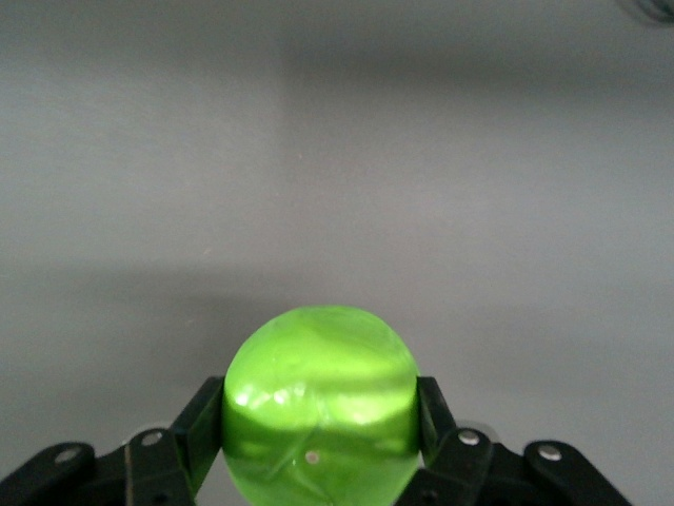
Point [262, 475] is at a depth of 5.1 in.
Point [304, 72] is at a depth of 12.9 in.
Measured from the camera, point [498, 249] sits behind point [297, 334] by 8.1 in.
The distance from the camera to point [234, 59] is 12.8 in.
